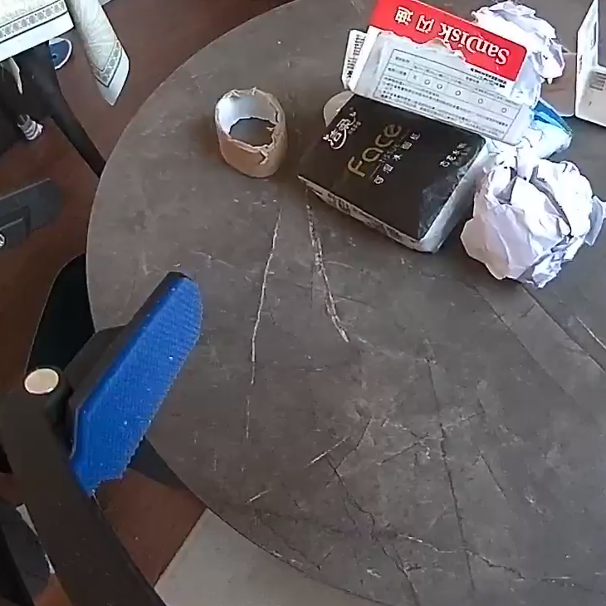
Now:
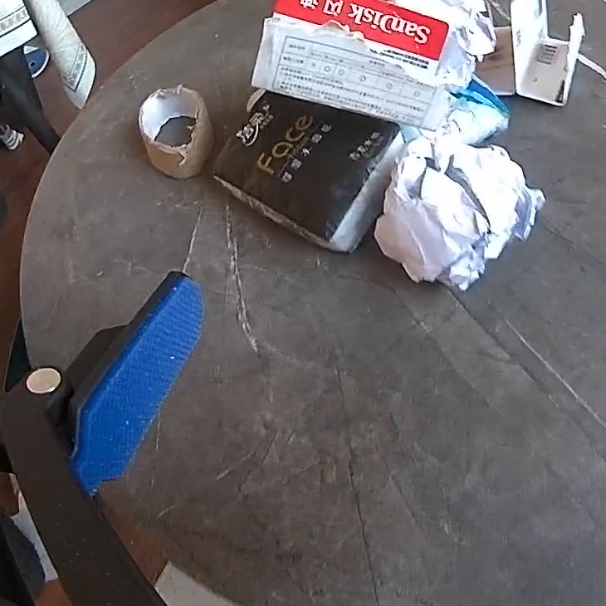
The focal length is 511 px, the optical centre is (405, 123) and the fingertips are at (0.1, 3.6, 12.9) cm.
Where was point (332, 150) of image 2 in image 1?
[422, 157]
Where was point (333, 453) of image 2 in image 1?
[425, 436]
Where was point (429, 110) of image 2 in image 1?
[512, 126]
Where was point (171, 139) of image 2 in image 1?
[248, 139]
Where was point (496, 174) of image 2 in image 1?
[571, 186]
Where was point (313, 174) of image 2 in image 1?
[405, 178]
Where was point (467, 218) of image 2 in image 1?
[551, 223]
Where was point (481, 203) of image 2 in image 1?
[563, 210]
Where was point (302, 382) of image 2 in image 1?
[393, 370]
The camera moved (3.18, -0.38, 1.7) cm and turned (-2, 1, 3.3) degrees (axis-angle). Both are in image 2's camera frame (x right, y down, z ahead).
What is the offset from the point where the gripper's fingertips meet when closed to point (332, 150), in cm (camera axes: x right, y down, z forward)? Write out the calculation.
Same point in image 1: (422, 157)
Lens distortion: small
With the camera's turn undone = (422, 157) rotated by (2, -1, -3.3) degrees = (414, 138)
Disparity in x = 414 - 332 = 82 px
Pixels from centre = 414 - 405 = 9 px
Depth = (focal length * move right - pixels from centre * move ahead) / disparity = (511 * 3.18 - 9 * 1.7) / 82 = (1624.98 - 15.3) / 82 = 1609.68 / 82 = 19.6 cm
Right of the camera = (x - centre x) * depth / focal length = (332 - 405) * 19.6 / 511 = -2.8 cm
Down from the camera = (y - centre y) * depth / focal length = (150 - 123) * 19.6 / 511 = 1.0 cm
Offset = (right, down, depth) - fingertips = (-2.8, 1.0, 19.6) - (0.1, 3.6, 12.9) = (-2.9, -2.6, 6.7) cm
Is that point where the fingertips would close? no
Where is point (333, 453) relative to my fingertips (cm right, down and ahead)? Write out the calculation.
Same point in image 1: (425, 436)
Lens distortion: too large to triangulate
Estimated depth ≈ 13.1 cm
Right of the camera ≈ -2.2 cm
Down from the camera ≈ 10.1 cm
Offset = (right, down, depth) - fingertips = (-2.2, 10.1, 13.1) - (0.1, 3.6, 12.9) = (-2.3, 6.5, 0.2) cm
Is that point where the fingertips would close? no
